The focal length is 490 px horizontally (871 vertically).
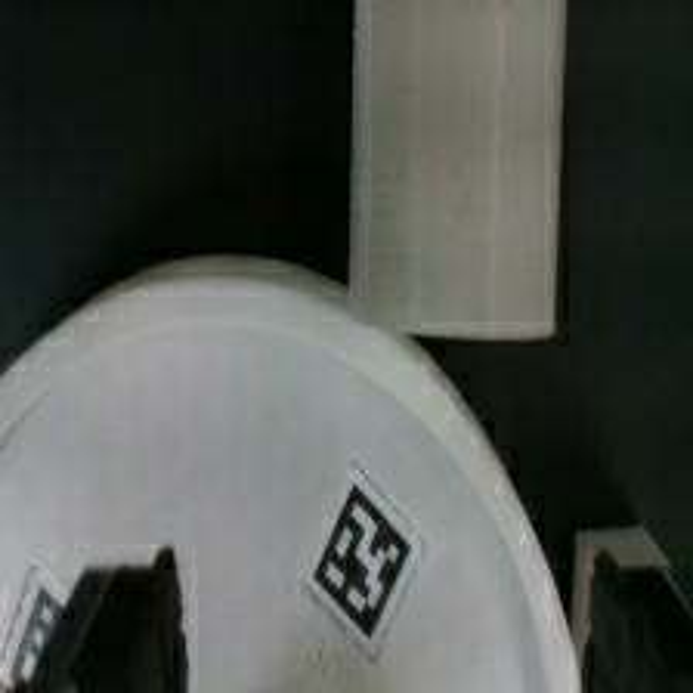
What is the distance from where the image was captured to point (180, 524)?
0.133m

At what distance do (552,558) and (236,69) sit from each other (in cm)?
11.8

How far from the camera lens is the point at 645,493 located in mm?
144

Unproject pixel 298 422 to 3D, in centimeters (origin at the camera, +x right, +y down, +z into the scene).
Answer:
(-1.4, 1.2, 13.1)

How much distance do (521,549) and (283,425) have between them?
65mm

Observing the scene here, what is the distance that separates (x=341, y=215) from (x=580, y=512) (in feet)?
0.280

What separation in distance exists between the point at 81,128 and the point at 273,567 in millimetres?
81

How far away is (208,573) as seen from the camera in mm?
136

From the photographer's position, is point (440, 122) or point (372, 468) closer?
point (440, 122)

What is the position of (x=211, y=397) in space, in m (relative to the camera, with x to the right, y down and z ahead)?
(-0.037, 0.008, 0.129)

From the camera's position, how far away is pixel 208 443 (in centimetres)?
13.1

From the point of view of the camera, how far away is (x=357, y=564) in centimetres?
13.8

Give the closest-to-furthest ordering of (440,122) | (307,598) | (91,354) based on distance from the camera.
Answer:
(440,122) < (91,354) < (307,598)

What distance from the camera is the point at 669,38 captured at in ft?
0.414

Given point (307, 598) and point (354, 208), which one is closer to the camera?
point (354, 208)

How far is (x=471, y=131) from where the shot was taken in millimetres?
88

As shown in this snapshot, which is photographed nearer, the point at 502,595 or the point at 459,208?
the point at 459,208

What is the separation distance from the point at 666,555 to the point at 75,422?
0.170 metres

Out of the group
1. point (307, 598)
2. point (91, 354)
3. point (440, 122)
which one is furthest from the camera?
point (307, 598)

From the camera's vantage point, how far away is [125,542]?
0.133 meters

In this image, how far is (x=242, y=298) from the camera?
11.4 centimetres

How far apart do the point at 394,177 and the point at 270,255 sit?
0.048 m

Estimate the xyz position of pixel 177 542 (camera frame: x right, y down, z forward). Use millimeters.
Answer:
(-48, 31, 134)
